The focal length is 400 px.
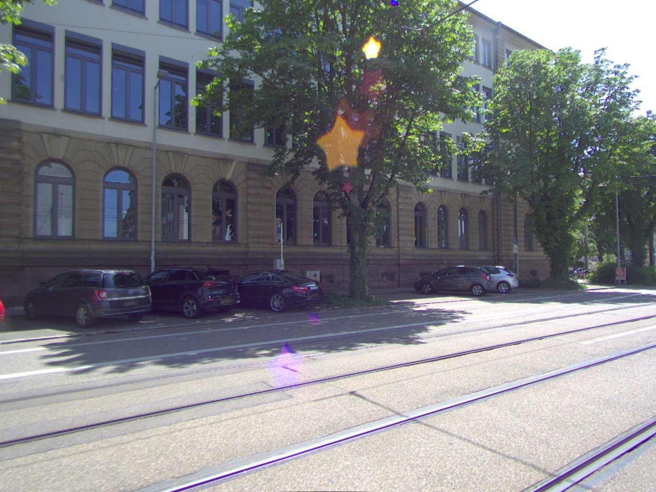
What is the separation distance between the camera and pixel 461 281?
2015 centimetres

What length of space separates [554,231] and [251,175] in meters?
18.1

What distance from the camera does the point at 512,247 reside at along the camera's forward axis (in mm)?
26650

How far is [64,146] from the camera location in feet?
51.1

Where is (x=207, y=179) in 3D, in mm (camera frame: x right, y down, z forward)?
(-5547, -2934, 18695)

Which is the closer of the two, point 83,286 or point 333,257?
point 83,286

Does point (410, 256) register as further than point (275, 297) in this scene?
Yes

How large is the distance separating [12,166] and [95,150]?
2.77m

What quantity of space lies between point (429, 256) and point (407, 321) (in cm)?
1740

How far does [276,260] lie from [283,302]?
12.6 feet

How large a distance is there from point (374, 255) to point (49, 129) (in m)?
16.5

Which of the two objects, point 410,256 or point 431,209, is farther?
point 431,209

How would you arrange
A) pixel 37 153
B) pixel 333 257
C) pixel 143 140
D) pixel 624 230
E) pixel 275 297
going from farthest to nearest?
pixel 624 230
pixel 333 257
pixel 143 140
pixel 37 153
pixel 275 297

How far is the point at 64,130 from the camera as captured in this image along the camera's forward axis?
1555 centimetres

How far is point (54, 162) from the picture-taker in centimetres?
1838

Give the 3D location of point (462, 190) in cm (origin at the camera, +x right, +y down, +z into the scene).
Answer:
(968, -387, 2904)

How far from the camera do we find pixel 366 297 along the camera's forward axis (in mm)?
15597

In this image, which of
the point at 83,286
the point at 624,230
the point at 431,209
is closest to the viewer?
the point at 83,286

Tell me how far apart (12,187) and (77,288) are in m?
6.67

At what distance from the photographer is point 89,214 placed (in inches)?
630

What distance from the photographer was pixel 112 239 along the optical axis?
53.9ft

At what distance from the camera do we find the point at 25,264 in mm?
14670

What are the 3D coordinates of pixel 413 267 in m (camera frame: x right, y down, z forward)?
(5.42, 1.30, 25.68)
